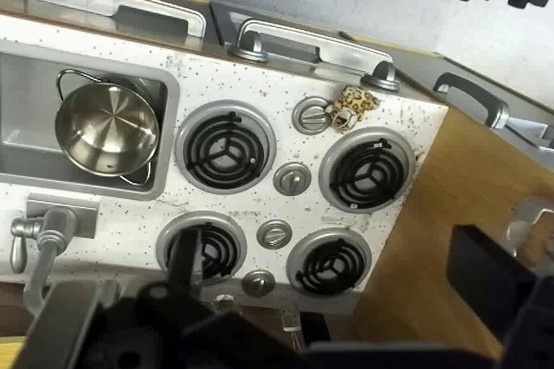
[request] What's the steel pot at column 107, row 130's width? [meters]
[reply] Around 0.127 m.
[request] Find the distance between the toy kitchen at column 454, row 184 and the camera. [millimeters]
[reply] Around 584 mm.
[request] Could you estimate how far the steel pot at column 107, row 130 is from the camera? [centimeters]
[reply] Around 59.1 cm.
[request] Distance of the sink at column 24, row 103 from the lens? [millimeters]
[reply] Around 602 mm.
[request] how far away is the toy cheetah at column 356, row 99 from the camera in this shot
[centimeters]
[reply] Around 57.8 cm.
